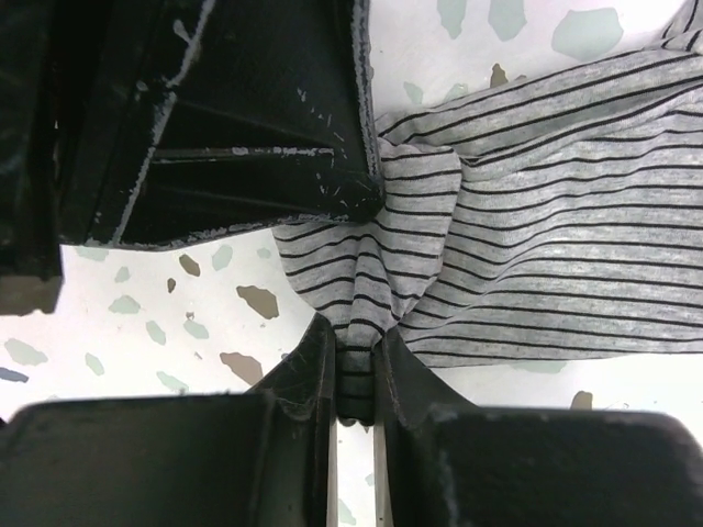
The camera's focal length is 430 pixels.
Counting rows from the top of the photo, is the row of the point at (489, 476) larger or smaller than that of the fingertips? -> larger
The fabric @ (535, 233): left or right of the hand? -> right
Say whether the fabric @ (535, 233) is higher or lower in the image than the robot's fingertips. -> higher
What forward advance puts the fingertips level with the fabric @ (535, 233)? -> about 15mm
